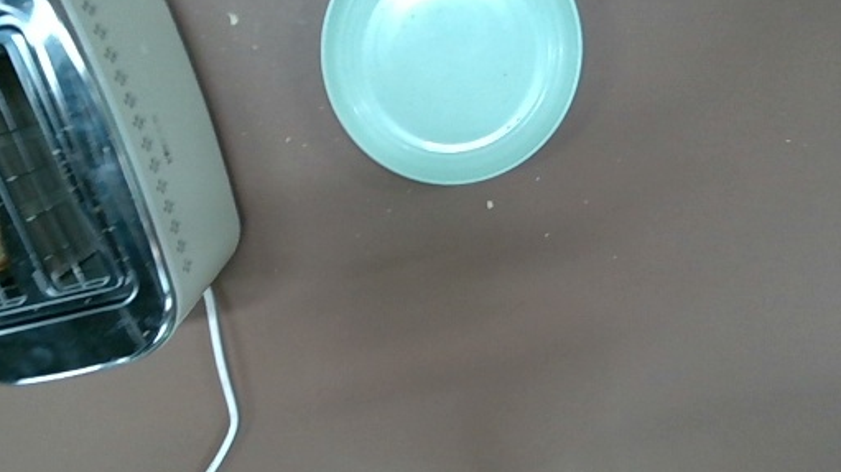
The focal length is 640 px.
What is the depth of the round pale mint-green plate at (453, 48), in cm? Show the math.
Real size ≈ 19.9 cm
Edge pixels: (321, 49), (581, 49)
Apparent size = 581 − 321 = 260 px
Depth = focal length × real size / apparent size = 640 × 19.9 / 260 = 49.0 cm
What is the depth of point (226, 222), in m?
0.494
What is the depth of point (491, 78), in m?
0.508
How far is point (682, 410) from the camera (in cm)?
62.8
